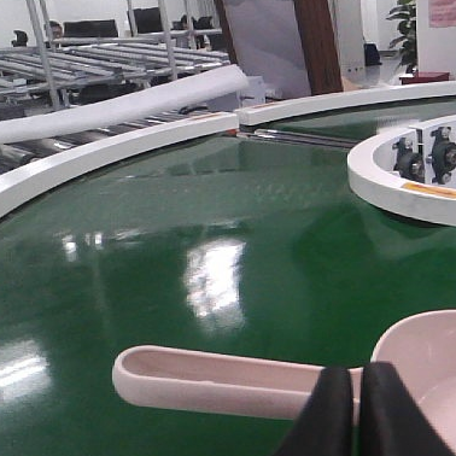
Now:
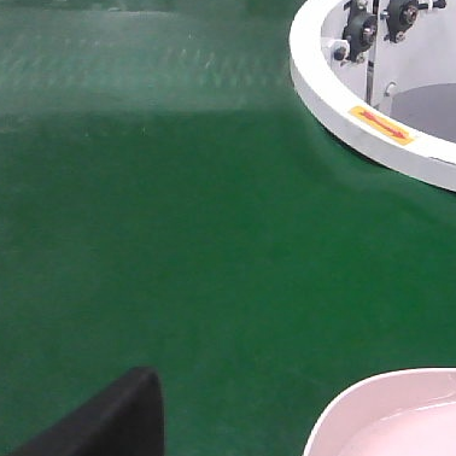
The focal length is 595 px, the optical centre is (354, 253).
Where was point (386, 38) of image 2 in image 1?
[434, 179]
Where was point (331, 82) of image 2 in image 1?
[383, 175]
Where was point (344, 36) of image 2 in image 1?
[395, 169]
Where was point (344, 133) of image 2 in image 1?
[400, 206]
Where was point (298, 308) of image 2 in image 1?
[367, 313]
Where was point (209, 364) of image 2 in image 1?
[282, 353]
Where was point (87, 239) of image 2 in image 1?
[171, 288]
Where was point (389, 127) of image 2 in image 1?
[439, 190]
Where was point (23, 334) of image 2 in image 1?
[109, 346]
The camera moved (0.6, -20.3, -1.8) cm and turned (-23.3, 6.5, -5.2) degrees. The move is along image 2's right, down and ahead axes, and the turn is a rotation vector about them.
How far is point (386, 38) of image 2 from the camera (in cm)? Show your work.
Same point in image 1: (434, 179)
Lens distortion: small
Corrected for the turn = (434, 179) rotated by (23.3, -6.5, 5.2) degrees = (391, -87)
Disparity in y = -87 - 38 = -125 px
Pixels from centre = -87 - 253 = -340 px
Depth = (focal length * move down - pixels from centre * move ahead) / disparity = (595 * (-20.3) - (-340) * (-1.8)) / (-125) = (-12078.5 - 612) / (-125) = -12690.5 / (-125) = 101.5 cm
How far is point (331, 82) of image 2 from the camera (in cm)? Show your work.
Same point in image 1: (383, 175)
Lens distortion: small
Corrected for the turn = (383, 175) rotated by (23.3, -6.5, 5.2) degrees = (334, -101)
Disparity in y = -101 - 82 = -183 px
Pixels from centre = -101 - 253 = -354 px
Depth = (focal length * move down - pixels from centre * move ahead) / disparity = (595 * (-20.3) - (-354) * (-1.8)) / (-183) = (-12078.5 - 637.2) / (-183) = -12715.7 / (-183) = 69.5 cm
